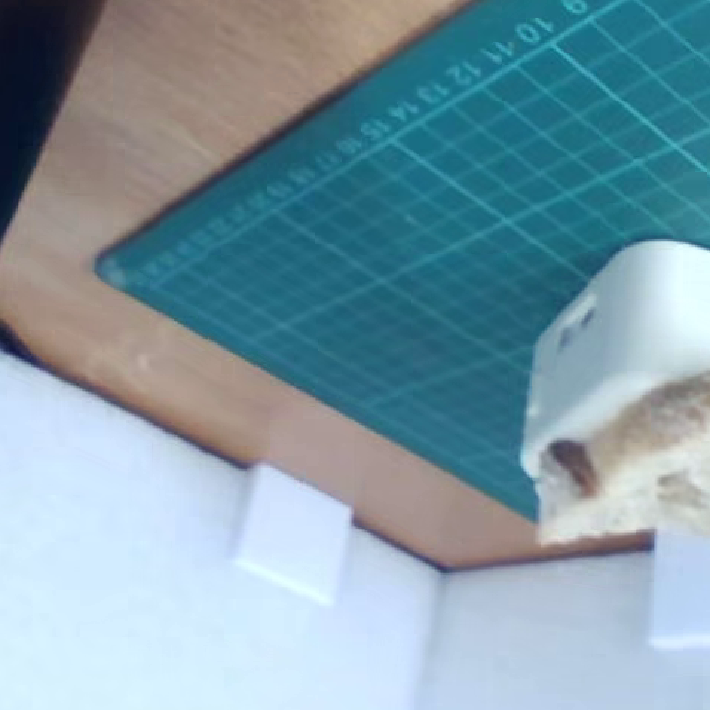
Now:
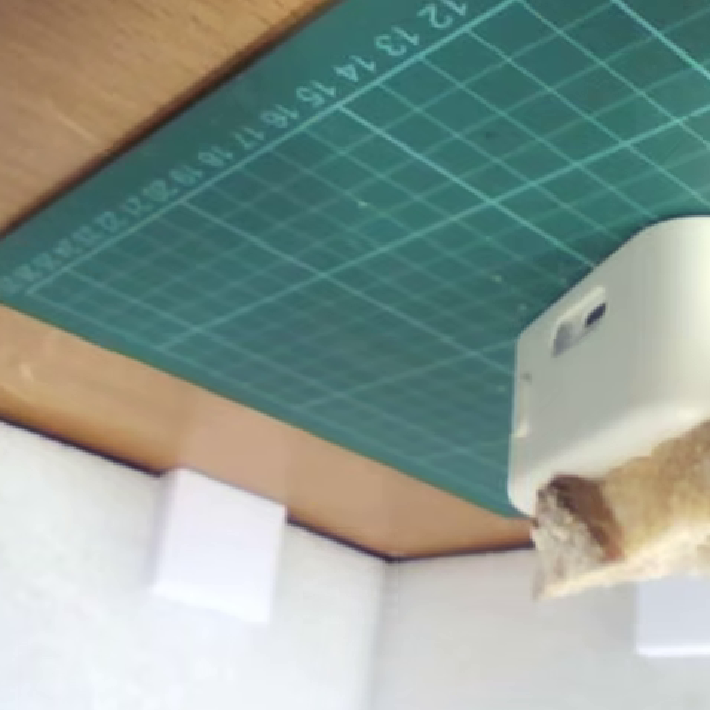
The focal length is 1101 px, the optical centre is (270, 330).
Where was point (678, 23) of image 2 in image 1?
[628, 88]
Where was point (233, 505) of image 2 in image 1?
[307, 501]
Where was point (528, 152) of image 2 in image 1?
[532, 182]
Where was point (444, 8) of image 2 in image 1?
[465, 69]
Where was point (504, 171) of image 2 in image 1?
[515, 197]
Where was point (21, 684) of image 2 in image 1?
[117, 624]
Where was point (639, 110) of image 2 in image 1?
[608, 153]
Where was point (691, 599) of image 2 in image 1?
[697, 601]
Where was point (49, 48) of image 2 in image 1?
[187, 88]
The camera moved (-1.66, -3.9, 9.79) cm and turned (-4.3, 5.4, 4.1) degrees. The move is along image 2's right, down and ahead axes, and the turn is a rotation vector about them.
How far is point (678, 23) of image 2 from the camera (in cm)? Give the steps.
Same point in image 1: (628, 88)
Lens distortion: small
Corrected for the turn = (628, 88) rotated by (4.3, -5.4, -4.1) degrees = (501, -14)
Shift in x = 501 - 678 = -177 px
Pixels from centre = 501 - 270 = 231 px
Depth = (focal length * move right - pixels from centre * move ahead) / shift = (1101 * (-1.66) - 231 * 9.79) / (-177) = (-1827.66 - 2261.49) / (-177) = -4089.15 / (-177) = 23.1 cm
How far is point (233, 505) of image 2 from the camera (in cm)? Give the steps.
Same point in image 1: (307, 501)
Lens distortion: small
Corrected for the turn = (307, 501) rotated by (4.3, -5.4, -4.1) degrees = (212, 418)
Shift in y = 418 - 505 = -87 px
Pixels from centre = 418 - 330 = 88 px
Depth = (focal length * move down - pixels from centre * move ahead) / shift = (1101 * (-3.9) - 88 * 9.79) / (-87) = (-4293.9 - 861.52) / (-87) = -5155.42 / (-87) = 59.3 cm
